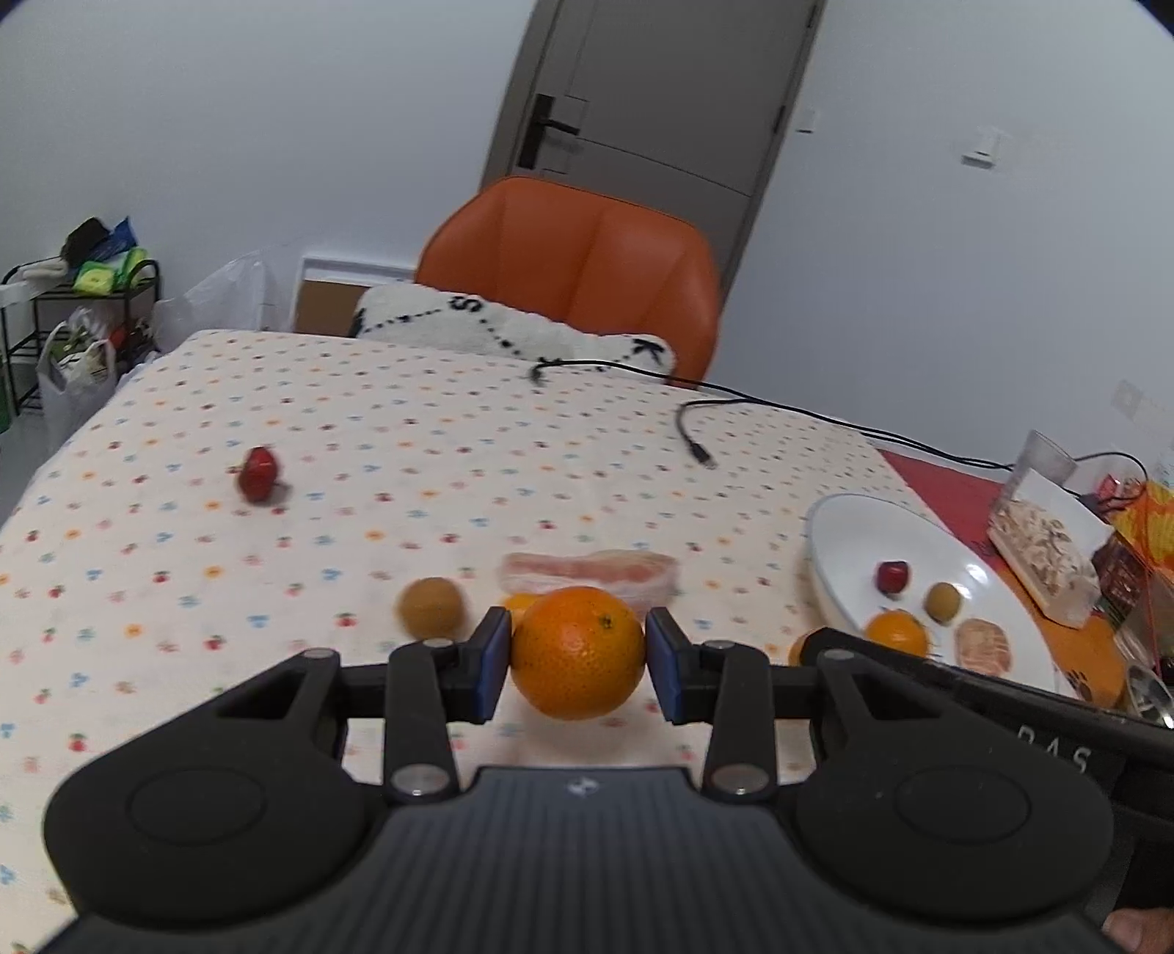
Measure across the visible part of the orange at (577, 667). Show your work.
Real size ≈ 3.5 cm
Edge pixels: (577, 587), (577, 719)
Apparent size = 719 - 587 = 132 px
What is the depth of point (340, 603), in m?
0.207
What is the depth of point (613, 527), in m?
0.307
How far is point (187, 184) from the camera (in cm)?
111.2
